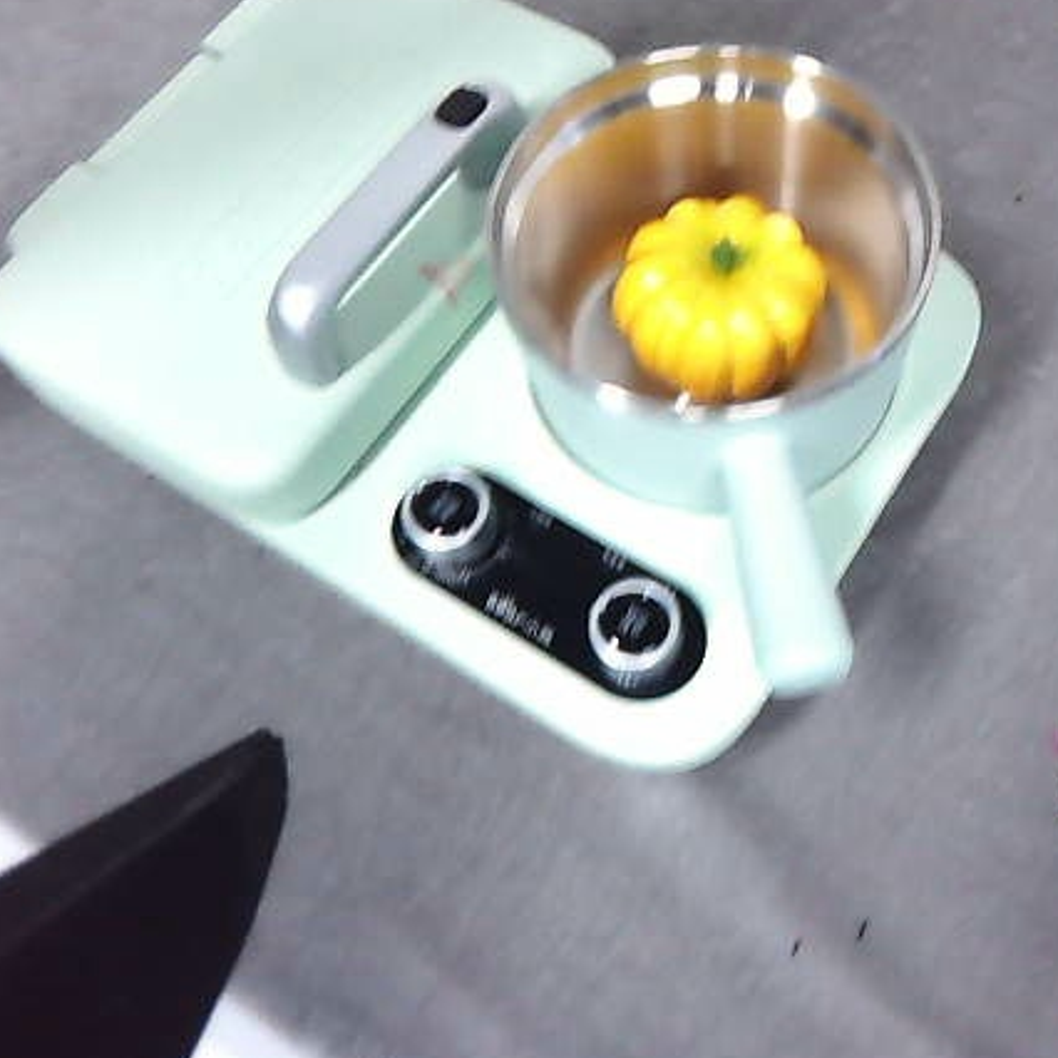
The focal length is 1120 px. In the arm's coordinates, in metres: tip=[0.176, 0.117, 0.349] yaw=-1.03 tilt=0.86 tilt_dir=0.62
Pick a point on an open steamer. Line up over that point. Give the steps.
Open steamer: at (716, 279)
Going straight down, the gripper lands at: (752, 993)
Offset right in the image ≈ -0.004 m
Offset up in the image ≈ 0.230 m
Image right, in the arm's axes = (cos(yaw), sin(yaw)) = (cos(-1.03), sin(-1.03)) = (0.515, -0.857)
Image up, in the arm's axes = (-sin(yaw), cos(yaw)) = (0.857, 0.515)
Move = offset right × image right + offset up × image up = -0.004 × (0.515, -0.857) + 0.230 × (0.857, 0.515) = (0.195, 0.122) m
Goal = tip + move = (0.176, 0.117) + (0.195, 0.122) = (0.371, 0.239) m
Length of the move = √(0.195² + 0.122²) = 0.230 m
Lined up already (within 0.02 m)? 0.230 ≥ 0.02, so no
